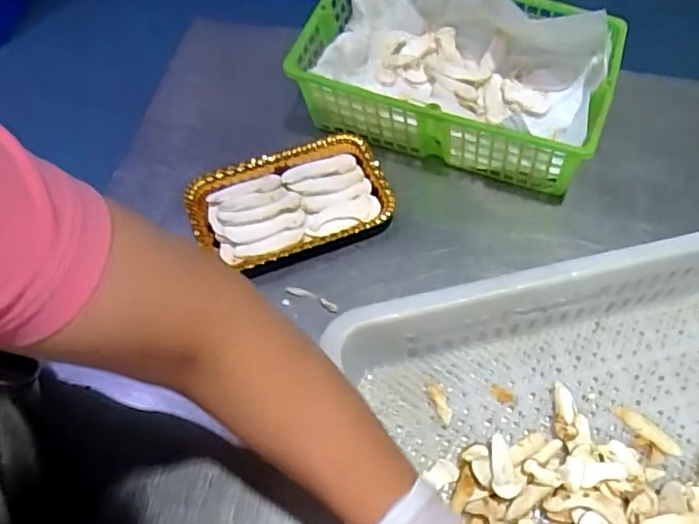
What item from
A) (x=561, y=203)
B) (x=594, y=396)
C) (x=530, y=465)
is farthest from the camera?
(x=561, y=203)

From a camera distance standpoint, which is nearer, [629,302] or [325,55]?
[629,302]

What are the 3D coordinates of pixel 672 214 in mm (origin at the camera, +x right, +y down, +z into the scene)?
(342, -52, 547)

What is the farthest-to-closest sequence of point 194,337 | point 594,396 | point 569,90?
point 569,90, point 594,396, point 194,337

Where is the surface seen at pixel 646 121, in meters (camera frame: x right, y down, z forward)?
(0.360, -0.172, 0.640)

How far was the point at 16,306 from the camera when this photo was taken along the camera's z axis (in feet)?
0.83

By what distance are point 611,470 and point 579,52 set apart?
0.45m

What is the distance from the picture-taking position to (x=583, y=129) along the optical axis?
58.0cm

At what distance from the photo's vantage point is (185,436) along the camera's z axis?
0.49 m

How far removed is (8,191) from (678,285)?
48.7cm

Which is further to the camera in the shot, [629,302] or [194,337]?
[629,302]

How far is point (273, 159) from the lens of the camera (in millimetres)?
615

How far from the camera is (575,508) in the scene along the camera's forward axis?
0.40 m

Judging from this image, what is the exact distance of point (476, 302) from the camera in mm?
418

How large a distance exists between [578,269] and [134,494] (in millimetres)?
396

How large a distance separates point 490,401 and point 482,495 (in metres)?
0.08

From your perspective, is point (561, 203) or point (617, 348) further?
point (561, 203)

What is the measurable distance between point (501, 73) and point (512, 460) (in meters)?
0.44

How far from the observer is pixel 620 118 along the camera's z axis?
0.65 m

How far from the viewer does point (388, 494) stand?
0.989 feet

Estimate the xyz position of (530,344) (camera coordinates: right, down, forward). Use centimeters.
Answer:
(16.8, 7.6, 49.2)

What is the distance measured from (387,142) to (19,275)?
1.427 ft

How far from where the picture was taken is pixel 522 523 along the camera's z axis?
407mm
